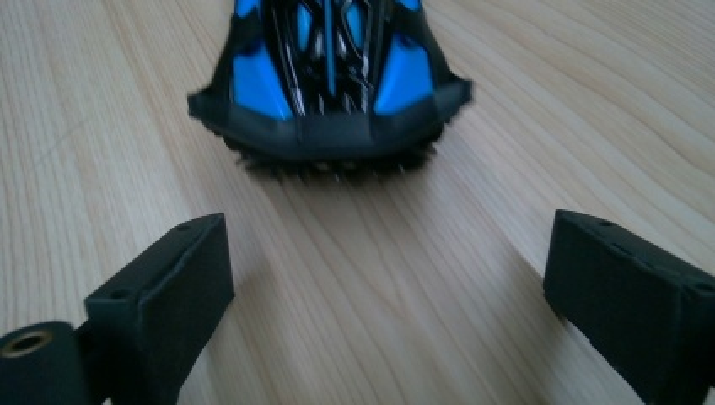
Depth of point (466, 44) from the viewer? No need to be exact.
Depth: 15 centimeters.

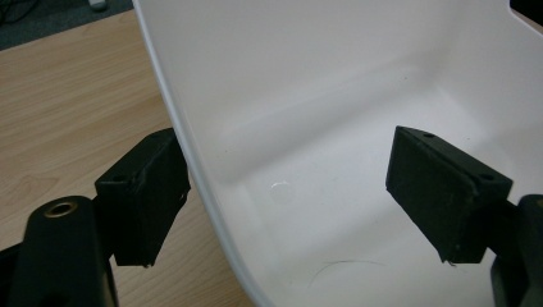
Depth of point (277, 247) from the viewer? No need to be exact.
Depth: 20 centimeters.

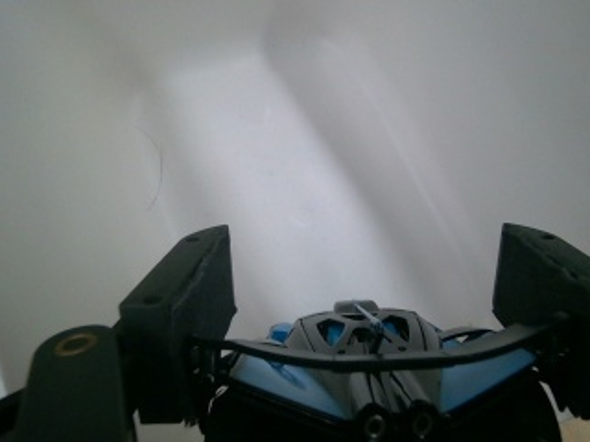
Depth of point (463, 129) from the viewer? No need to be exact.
Depth: 21 centimeters.

